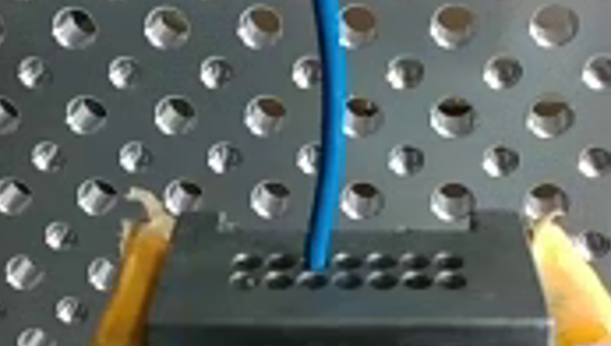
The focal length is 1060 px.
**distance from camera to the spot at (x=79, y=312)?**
About 259 millimeters

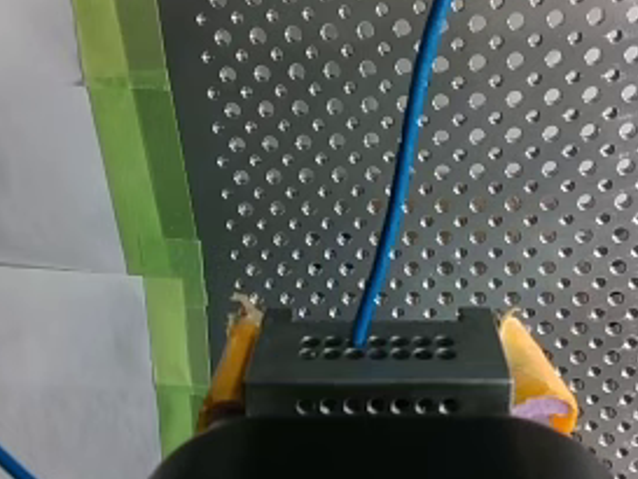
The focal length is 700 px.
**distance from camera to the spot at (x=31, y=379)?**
About 517 millimeters

